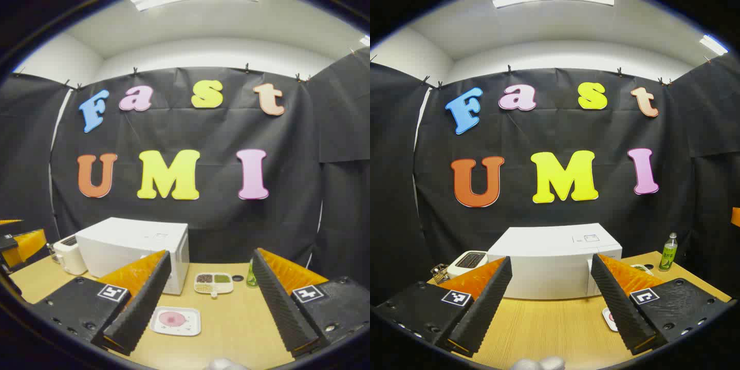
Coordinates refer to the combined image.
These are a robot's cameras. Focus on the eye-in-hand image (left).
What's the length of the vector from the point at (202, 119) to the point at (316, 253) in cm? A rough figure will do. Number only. 117
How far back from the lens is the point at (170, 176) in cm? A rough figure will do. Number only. 91
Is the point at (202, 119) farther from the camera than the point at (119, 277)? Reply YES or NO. YES.
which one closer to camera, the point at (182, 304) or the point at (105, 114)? point at (182, 304)
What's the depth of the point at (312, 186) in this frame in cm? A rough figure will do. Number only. 74
